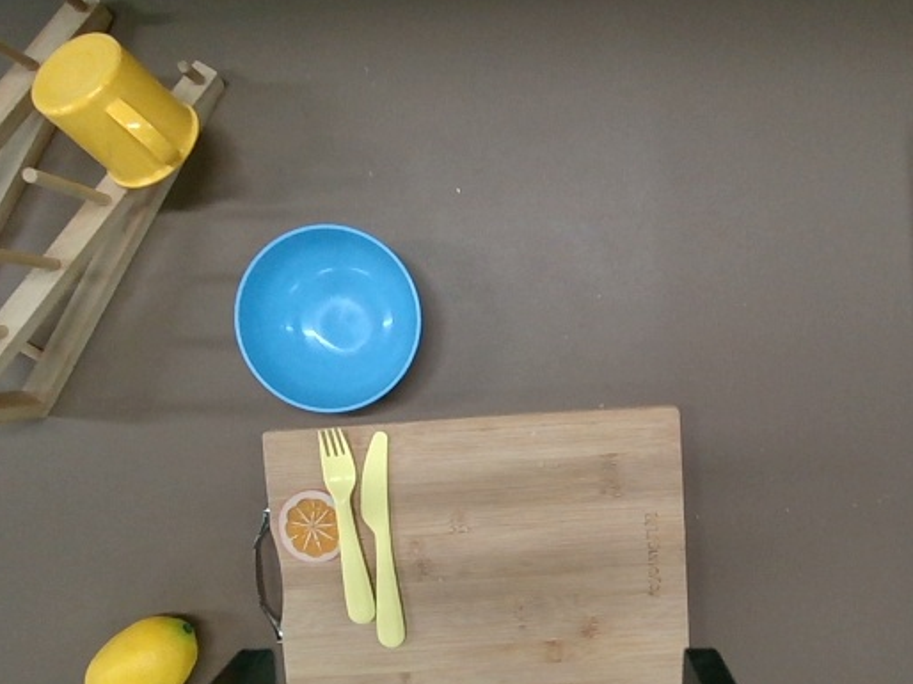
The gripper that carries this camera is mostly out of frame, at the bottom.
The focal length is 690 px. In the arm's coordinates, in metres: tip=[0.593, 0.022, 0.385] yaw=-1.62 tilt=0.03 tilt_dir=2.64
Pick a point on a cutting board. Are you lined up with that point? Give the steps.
Cutting board: at (540, 521)
Spot straight below the gripper: (517, 429)
Offset right in the image ≈ 0.018 m
Offset up in the image ≈ -0.073 m
Image right, in the arm's axes = (cos(yaw), sin(yaw)) = (cos(-1.62), sin(-1.62)) = (-0.049, -0.999)
Image up, in the arm's axes = (-sin(yaw), cos(yaw)) = (0.999, -0.049)
Move = offset right * image right + offset up * image up = 0.018 * (-0.049, -0.999) + (-0.073) * (0.999, -0.049) = (-0.074, -0.014) m
Goal = tip + move = (0.593, 0.022) + (-0.074, -0.014) = (0.519, 0.008) m
Length of the move = sqrt((-0.074)^2 + (-0.014)^2) = 0.075 m
Lined up (within 0.02 m)? 0.075 >= 0.02, so no
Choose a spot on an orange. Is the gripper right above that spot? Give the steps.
Orange: at (308, 519)
Spot straight below the gripper: (517, 429)
Offset right in the image ≈ -0.167 m
Offset up in the image ≈ -0.068 m
Image right, in the arm's axes = (cos(yaw), sin(yaw)) = (cos(-1.62), sin(-1.62)) = (-0.049, -0.999)
Image up, in the arm's axes = (-sin(yaw), cos(yaw)) = (0.999, -0.049)
Move = offset right * image right + offset up * image up = -0.167 * (-0.049, -0.999) + (-0.068) * (0.999, -0.049) = (-0.060, 0.170) m
Goal = tip + move = (0.593, 0.022) + (-0.060, 0.170) = (0.533, 0.192) m
Length of the move = sqrt((-0.060)^2 + 0.170^2) = 0.180 m
Lined up (within 0.02 m)? 0.180 >= 0.02, so no
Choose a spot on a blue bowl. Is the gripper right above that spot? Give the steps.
Blue bowl: at (327, 302)
Spot straight below the gripper: (517, 429)
Offset right in the image ≈ -0.144 m
Offset up in the image ≈ 0.101 m
Image right, in the arm's axes = (cos(yaw), sin(yaw)) = (cos(-1.62), sin(-1.62)) = (-0.049, -0.999)
Image up, in the arm's axes = (-sin(yaw), cos(yaw)) = (0.999, -0.049)
Move = offset right * image right + offset up * image up = -0.144 * (-0.049, -0.999) + 0.101 * (0.999, -0.049) = (0.108, 0.139) m
Goal = tip + move = (0.593, 0.022) + (0.108, 0.139) = (0.701, 0.161) m
Length of the move = sqrt(0.108^2 + 0.139^2) = 0.176 m
Lined up (within 0.02 m)? 0.176 >= 0.02, so no
